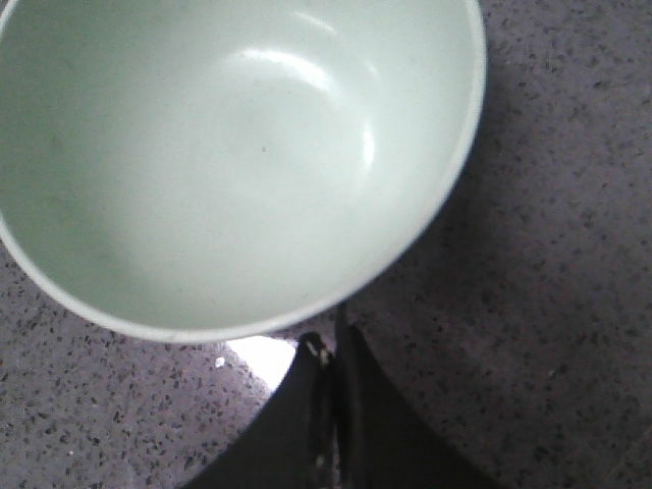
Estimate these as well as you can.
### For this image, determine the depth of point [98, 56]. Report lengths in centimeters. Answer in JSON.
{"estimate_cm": 16.0}

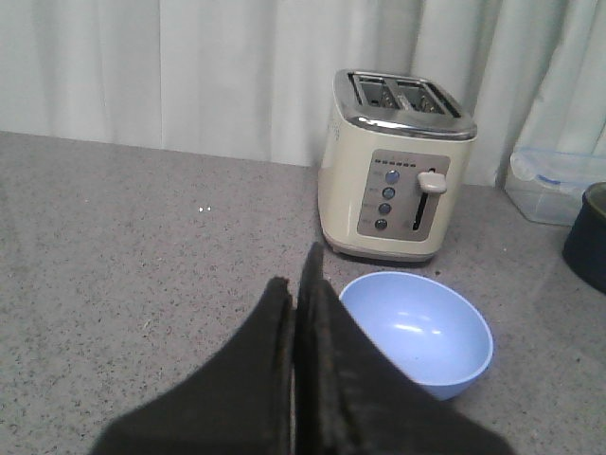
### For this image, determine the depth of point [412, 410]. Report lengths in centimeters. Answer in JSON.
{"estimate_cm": 6.5}

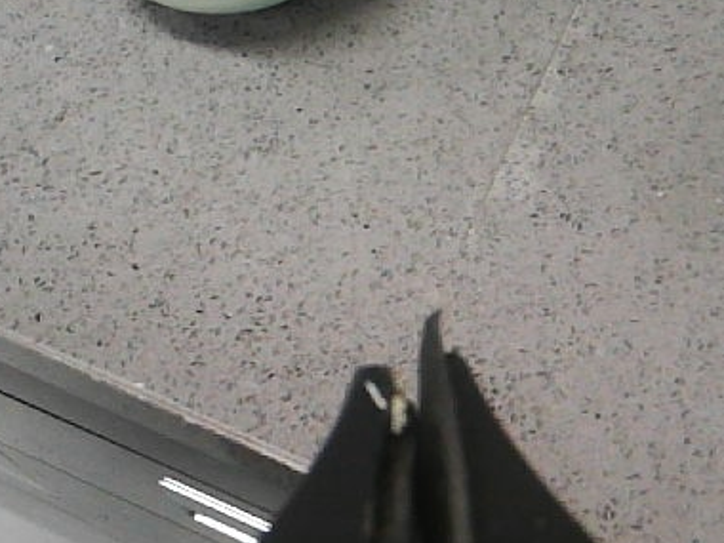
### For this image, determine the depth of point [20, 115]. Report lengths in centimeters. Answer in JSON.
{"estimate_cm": 36.2}

